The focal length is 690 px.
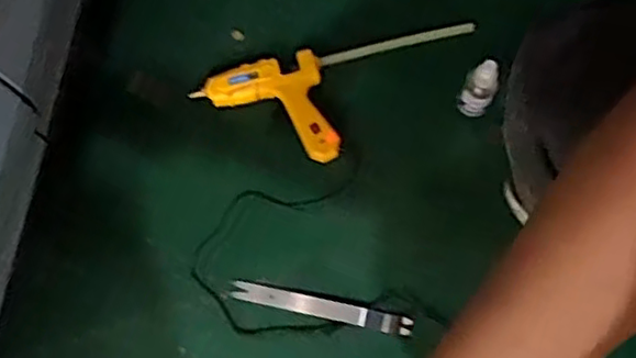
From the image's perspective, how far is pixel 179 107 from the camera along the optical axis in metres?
0.935

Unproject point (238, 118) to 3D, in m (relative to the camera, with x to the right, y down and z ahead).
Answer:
(-0.108, -0.083, 0.939)

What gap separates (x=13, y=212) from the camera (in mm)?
660

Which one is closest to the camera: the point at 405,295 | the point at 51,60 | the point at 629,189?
the point at 629,189

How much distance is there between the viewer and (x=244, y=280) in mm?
903

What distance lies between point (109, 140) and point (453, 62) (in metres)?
0.487

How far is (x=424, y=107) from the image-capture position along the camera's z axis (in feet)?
3.247

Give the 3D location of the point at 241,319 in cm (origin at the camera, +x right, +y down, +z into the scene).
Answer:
(-9.7, 17.7, 89.2)

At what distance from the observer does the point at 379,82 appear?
98.5cm

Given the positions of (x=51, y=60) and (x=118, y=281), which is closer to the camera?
(x=51, y=60)

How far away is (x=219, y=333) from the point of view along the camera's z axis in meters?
0.892

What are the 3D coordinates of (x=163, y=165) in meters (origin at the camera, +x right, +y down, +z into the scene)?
(-0.206, -0.019, 0.924)

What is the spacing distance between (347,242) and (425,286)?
0.115 metres

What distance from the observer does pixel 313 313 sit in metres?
0.884

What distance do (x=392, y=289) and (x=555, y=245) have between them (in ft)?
1.816

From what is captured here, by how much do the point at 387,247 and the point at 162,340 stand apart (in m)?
0.312

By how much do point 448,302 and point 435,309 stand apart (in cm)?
1.9

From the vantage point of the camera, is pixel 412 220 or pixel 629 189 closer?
pixel 629 189

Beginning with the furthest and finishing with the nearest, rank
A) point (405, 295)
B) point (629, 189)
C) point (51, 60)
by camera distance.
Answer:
point (405, 295)
point (51, 60)
point (629, 189)

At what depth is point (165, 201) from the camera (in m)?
0.921

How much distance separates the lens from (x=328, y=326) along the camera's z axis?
882 millimetres

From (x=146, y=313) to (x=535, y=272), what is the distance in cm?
66.5
